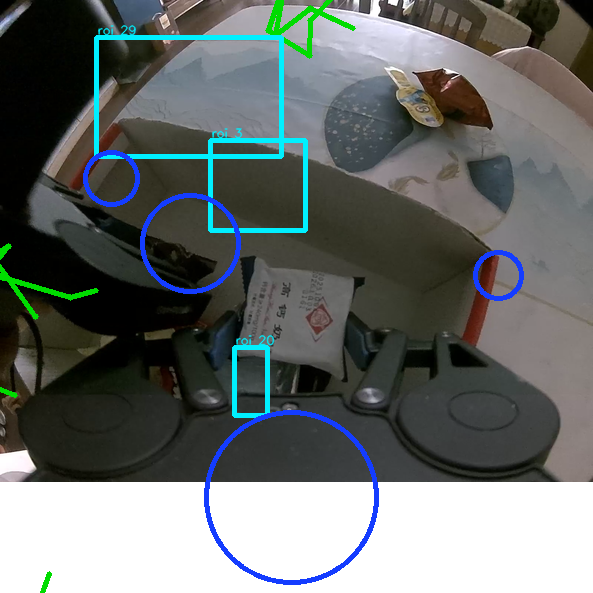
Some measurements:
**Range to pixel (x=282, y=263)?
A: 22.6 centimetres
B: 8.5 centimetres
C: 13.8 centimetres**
A

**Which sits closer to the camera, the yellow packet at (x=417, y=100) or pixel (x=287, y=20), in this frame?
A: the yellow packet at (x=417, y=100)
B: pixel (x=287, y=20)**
A

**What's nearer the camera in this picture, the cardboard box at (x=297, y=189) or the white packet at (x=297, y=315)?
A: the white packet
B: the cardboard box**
A

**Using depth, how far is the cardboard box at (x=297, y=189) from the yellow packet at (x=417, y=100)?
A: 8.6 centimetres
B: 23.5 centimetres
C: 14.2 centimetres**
B

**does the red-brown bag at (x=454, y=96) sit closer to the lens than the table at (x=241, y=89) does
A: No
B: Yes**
B

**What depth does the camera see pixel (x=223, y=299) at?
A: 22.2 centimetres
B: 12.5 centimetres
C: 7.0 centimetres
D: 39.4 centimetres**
A

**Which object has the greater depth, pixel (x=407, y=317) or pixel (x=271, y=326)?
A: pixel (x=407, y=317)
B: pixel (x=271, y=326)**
A

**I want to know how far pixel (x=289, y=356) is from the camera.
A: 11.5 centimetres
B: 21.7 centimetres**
A

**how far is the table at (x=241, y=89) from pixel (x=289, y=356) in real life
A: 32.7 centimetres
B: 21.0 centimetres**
A

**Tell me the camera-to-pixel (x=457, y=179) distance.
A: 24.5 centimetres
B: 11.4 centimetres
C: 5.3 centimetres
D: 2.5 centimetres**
A

